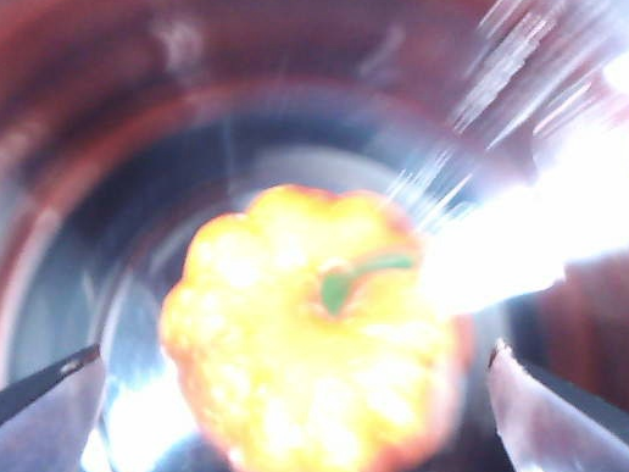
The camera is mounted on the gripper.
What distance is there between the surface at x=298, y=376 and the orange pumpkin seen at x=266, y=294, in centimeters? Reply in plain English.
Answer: Going straight from the surface at x=298, y=376 to the orange pumpkin seen at x=266, y=294 covers 2.1 centimeters.
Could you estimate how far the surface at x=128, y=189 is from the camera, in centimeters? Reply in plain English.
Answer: The surface at x=128, y=189 appears at a camera distance of 20.1 centimeters.
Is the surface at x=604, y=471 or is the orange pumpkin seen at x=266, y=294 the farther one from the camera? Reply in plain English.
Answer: Comparing the surface at x=604, y=471 with the orange pumpkin seen at x=266, y=294, the object at greater depth is the orange pumpkin seen at x=266, y=294.
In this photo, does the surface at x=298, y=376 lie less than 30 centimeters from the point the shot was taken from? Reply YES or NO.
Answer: YES
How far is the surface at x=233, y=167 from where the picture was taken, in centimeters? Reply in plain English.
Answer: In camera coordinates, the surface at x=233, y=167 has a depth of 21.7 centimeters.
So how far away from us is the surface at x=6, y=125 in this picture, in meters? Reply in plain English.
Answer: Measured from the camera, the surface at x=6, y=125 is 0.157 meters away.
